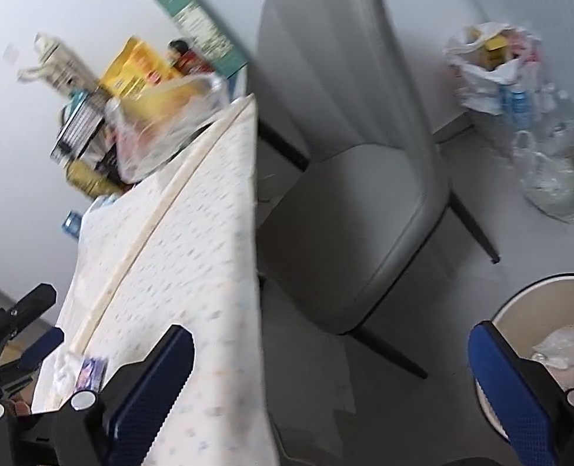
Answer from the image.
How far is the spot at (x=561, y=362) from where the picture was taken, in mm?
Roughly 468 mm from the viewpoint.
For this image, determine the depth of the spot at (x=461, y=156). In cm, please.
The spot at (x=461, y=156) sits about 118.2 cm away.
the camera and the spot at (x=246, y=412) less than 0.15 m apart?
No
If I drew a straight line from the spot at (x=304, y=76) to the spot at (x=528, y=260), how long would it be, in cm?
They're about 75.4 cm apart.
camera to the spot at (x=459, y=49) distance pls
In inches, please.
Looks like 35.6 in.
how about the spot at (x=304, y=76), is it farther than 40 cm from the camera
Yes
